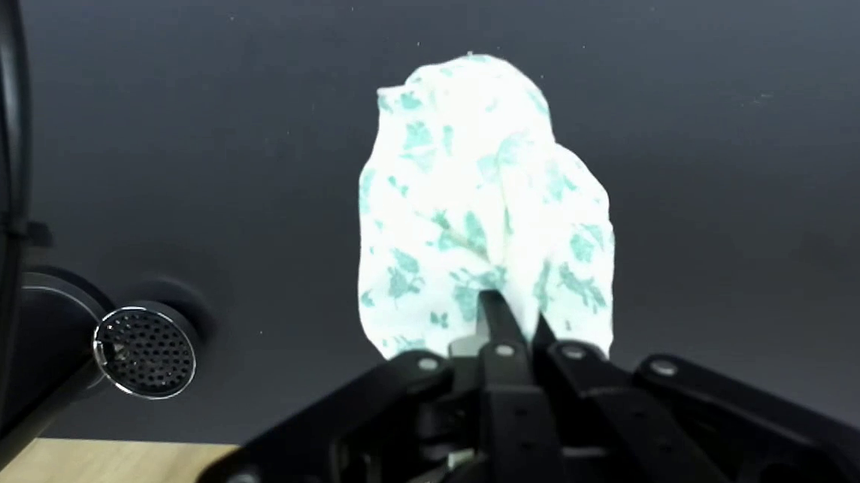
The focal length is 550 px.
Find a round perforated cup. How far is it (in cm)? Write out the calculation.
Pixel: (144, 336)
Edge pixels: (93, 346), (195, 353)
Size in the image = sqrt((195 - 93)^2 + (353 - 346)^2) = 102 px
True size ≈ 9.0 cm
Depth = focal length * true size / size in the image = 550 * 9.0 / 102 = 48.5 cm
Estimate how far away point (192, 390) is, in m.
0.527
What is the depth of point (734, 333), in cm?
47.7
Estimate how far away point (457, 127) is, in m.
0.176
